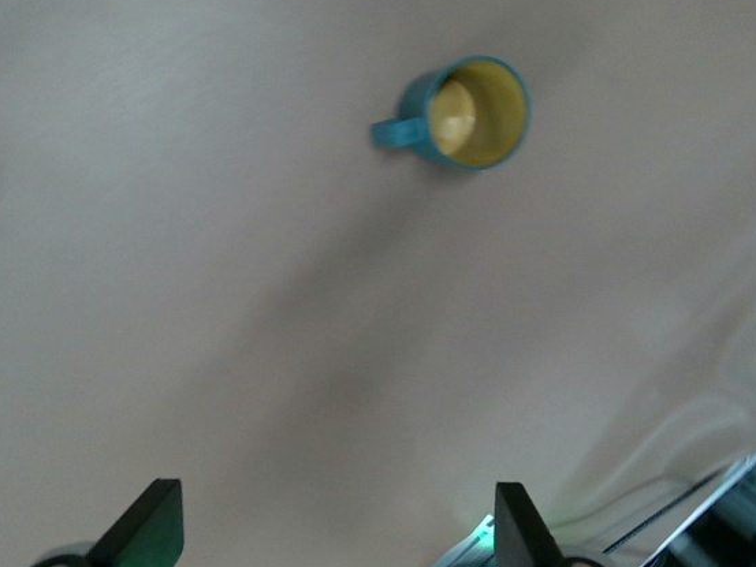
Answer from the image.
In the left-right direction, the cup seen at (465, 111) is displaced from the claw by 9 centimetres to the right.
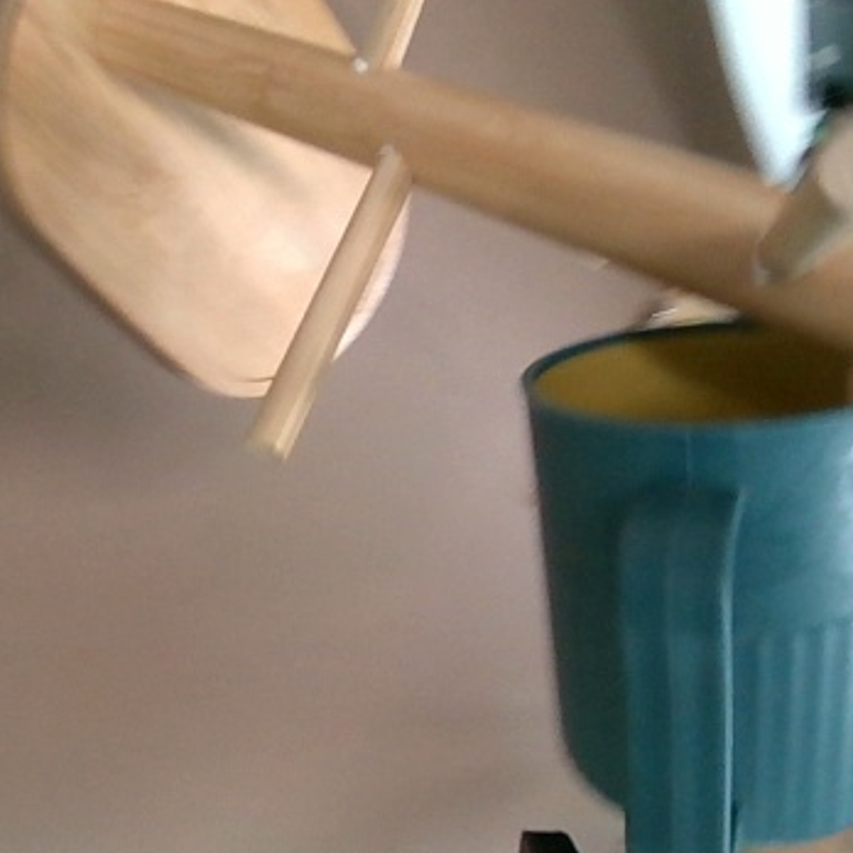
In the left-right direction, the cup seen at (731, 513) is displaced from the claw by 8 centimetres to the right.
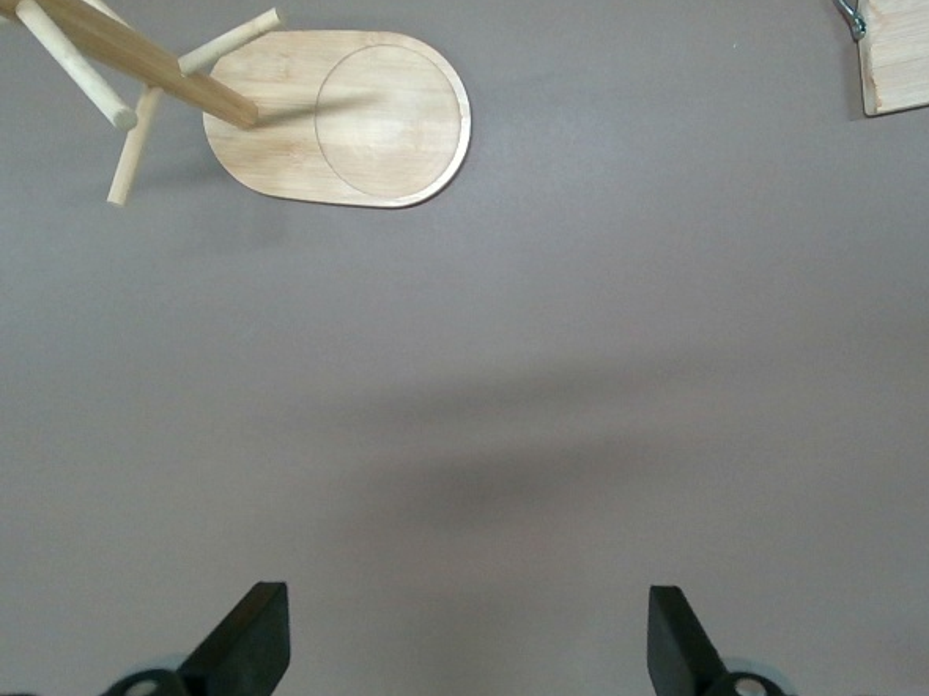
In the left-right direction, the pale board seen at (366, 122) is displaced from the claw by 11 centimetres to the left.
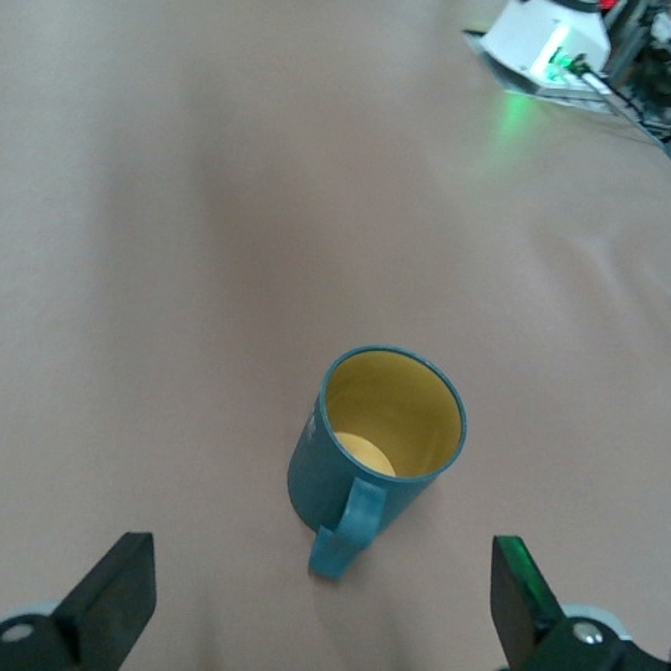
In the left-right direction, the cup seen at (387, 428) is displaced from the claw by 3 centimetres to the right.
